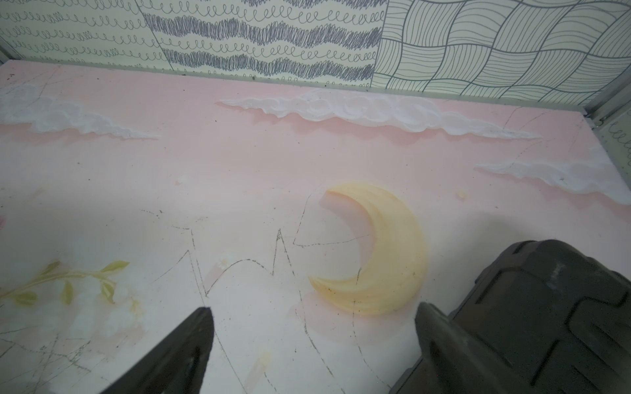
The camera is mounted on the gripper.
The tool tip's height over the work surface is 14.6 centimetres.
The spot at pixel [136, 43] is 3.3 centimetres above the work surface.
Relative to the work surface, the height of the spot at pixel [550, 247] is 7.5 centimetres.
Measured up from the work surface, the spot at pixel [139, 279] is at 0.0 centimetres.
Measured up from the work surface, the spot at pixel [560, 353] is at 7.8 centimetres.
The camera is 25.4 centimetres above the work surface.
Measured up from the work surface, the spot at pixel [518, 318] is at 7.6 centimetres.
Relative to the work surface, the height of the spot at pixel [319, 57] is 3.1 centimetres.
